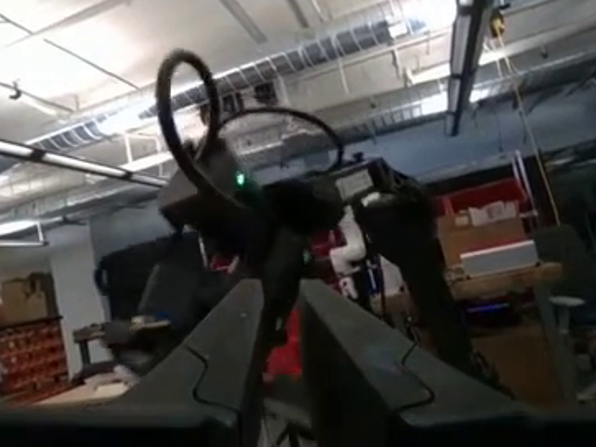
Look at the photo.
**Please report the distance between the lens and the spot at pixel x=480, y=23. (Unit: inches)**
121.1 in

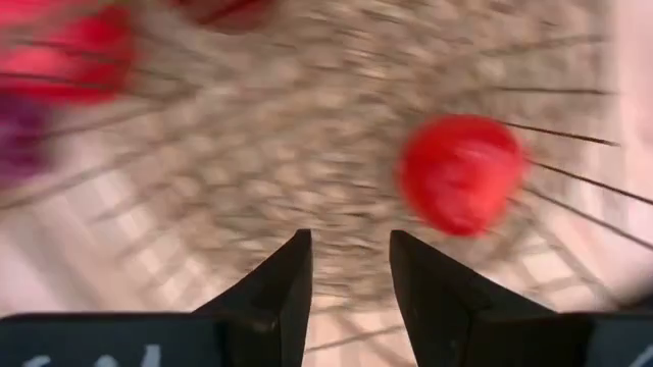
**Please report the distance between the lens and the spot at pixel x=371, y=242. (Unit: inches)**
11.5 in

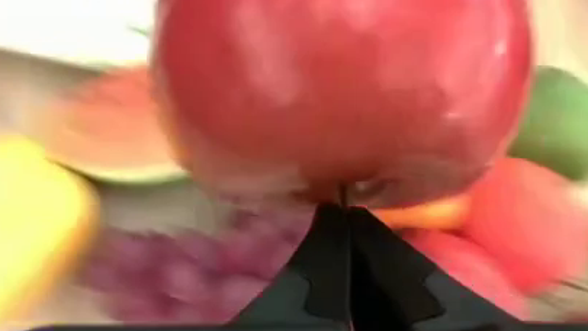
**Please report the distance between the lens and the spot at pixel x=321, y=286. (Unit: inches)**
2.7 in

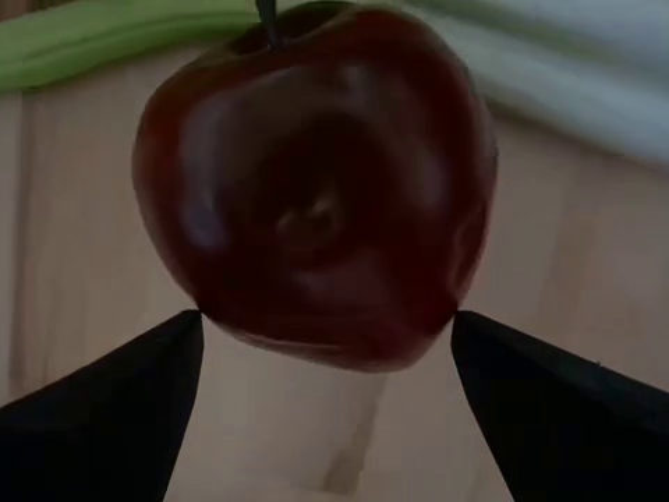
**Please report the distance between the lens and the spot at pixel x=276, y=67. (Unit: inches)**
3.2 in

